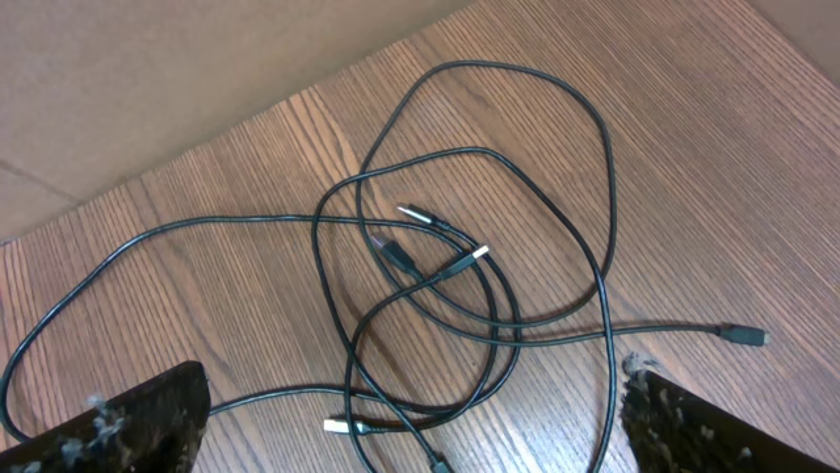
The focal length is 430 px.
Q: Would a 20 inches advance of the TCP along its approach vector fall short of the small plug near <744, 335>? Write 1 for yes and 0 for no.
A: 0
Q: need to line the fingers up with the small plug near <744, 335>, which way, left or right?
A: right
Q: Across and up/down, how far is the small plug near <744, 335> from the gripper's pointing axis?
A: right by 9.1 inches / down by 4.9 inches
